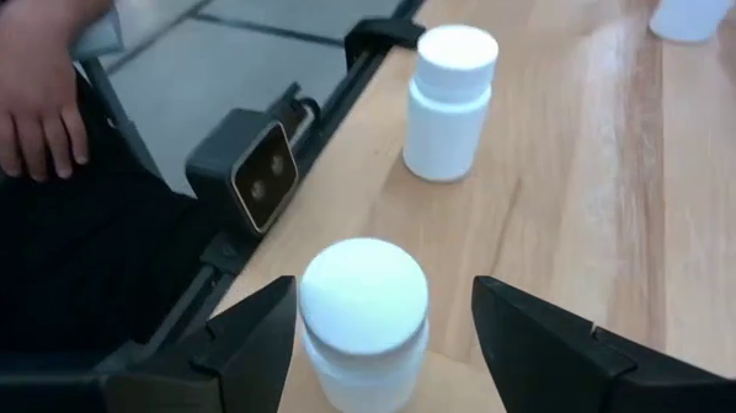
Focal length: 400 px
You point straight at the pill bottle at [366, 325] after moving 0.5 cm to the left and 0.3 cm down.
